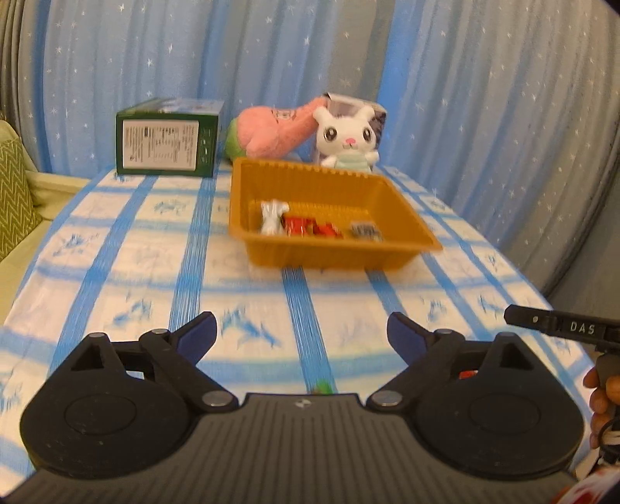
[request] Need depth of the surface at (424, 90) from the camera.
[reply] About 746 millimetres.
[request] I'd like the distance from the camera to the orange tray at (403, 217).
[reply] About 434 millimetres.
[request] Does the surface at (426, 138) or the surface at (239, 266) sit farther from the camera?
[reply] The surface at (426, 138).
